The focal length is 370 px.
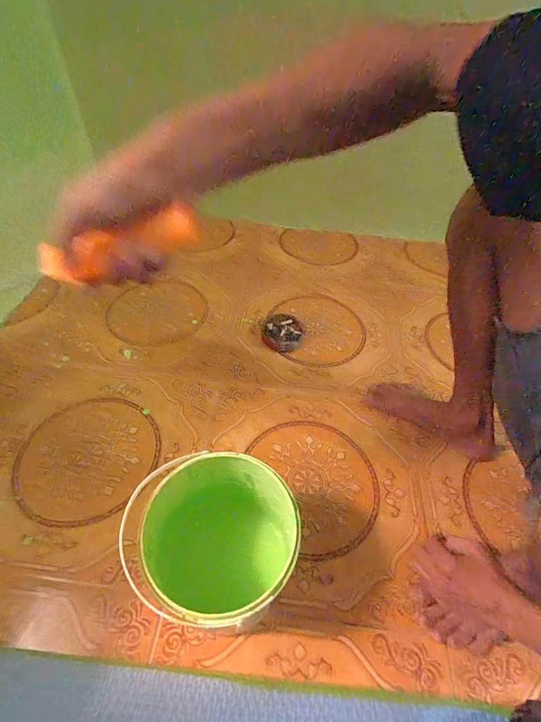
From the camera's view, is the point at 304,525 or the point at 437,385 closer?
the point at 304,525

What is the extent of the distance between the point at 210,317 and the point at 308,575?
0.636 m

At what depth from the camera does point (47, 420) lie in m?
0.716

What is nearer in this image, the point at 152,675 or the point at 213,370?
the point at 152,675

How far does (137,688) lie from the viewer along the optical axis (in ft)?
1.511

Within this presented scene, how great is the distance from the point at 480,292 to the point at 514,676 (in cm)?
52.6

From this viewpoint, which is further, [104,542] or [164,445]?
[164,445]

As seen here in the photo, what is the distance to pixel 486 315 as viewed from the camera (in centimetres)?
55.5

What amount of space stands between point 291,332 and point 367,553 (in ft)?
1.593

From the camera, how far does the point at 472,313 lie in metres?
0.562

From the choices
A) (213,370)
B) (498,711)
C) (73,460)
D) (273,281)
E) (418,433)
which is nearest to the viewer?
(498,711)

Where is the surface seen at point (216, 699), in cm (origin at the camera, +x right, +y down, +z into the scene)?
(-6.8, 42.5, 45.9)

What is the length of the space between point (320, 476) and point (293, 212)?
0.859 m

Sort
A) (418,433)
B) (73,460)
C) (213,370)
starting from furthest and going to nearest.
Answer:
(213,370), (418,433), (73,460)

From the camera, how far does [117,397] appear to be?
75.9cm

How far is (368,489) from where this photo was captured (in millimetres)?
653

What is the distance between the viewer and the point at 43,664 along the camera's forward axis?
18.68 inches

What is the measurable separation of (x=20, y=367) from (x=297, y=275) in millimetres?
749

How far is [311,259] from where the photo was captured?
3.749 feet

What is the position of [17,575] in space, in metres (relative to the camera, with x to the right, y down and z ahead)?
(-0.374, 0.318, 0.540)

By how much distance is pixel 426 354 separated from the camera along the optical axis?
88.4 centimetres

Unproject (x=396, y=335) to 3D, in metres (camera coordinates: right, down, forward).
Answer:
(0.321, -0.064, 0.935)

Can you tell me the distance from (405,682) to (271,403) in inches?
18.44
